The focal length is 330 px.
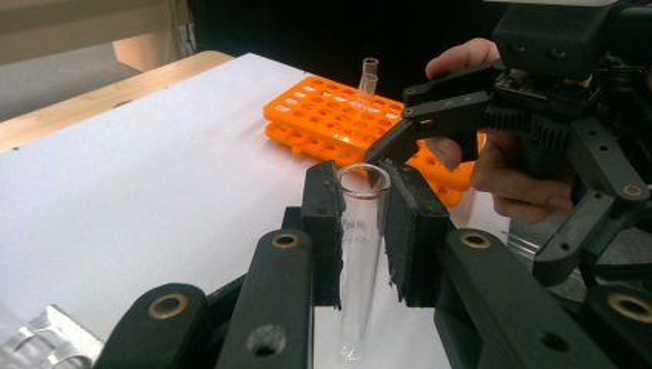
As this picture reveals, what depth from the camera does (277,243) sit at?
0.073 meters

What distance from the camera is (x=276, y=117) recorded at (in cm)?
37.8

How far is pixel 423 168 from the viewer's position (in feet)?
1.091

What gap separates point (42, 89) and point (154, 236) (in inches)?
76.73

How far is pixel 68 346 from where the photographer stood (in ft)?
0.709

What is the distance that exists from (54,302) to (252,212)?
0.162m

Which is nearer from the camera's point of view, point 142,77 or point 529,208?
point 529,208

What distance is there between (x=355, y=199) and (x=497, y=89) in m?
0.133

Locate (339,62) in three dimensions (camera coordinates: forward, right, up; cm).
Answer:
(120.0, 5.3, 43.8)

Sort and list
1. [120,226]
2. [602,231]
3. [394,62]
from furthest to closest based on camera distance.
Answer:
1. [394,62]
2. [120,226]
3. [602,231]

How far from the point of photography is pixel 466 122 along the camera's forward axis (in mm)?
189

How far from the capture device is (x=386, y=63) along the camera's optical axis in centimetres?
108.9

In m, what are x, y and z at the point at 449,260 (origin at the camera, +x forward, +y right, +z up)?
(0.072, 0.027, -0.017)

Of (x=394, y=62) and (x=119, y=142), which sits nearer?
(x=119, y=142)

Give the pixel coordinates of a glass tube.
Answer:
(359, 254)

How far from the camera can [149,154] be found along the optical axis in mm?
373

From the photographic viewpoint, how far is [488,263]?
65 millimetres

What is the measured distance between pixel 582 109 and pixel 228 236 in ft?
0.872
